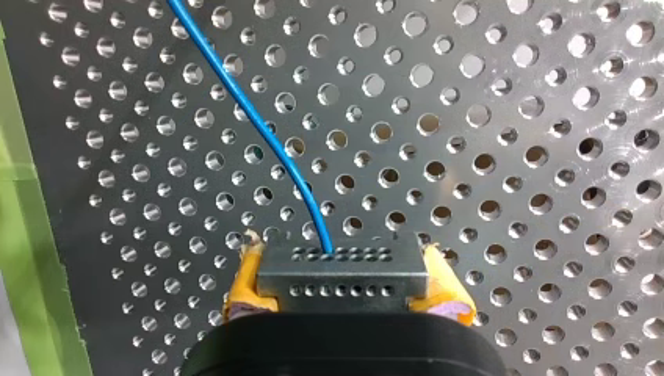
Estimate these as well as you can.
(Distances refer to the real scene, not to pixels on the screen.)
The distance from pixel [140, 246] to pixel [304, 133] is 10.7 cm.
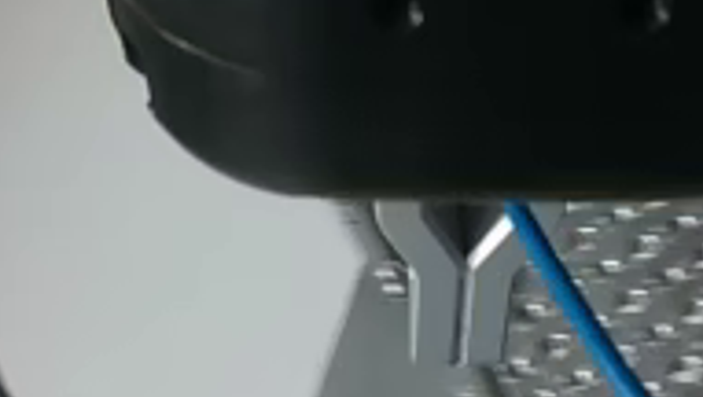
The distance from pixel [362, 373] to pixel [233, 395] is 4.8 cm.
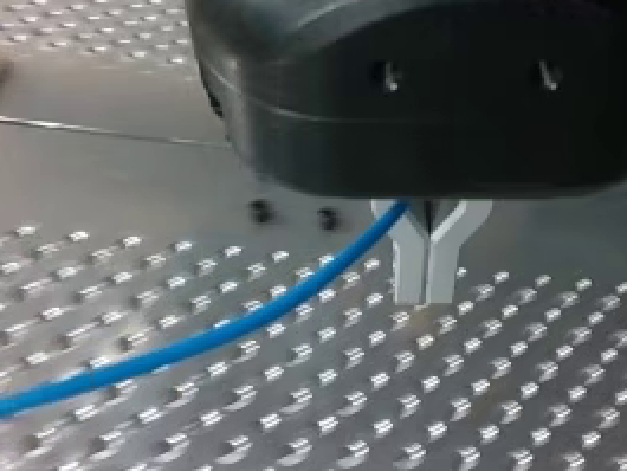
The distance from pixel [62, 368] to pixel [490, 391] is 15.5 cm.
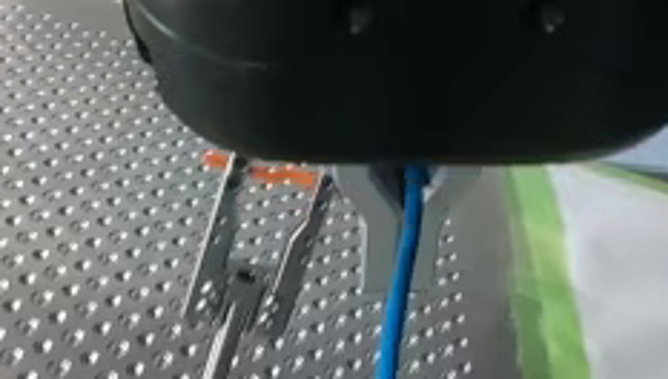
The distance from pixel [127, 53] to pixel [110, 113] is 9.1 cm.
